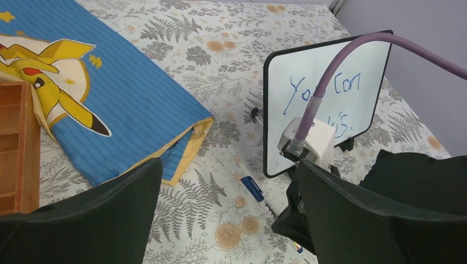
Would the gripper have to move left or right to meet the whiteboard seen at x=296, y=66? right
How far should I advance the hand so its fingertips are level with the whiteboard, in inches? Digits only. 8.1
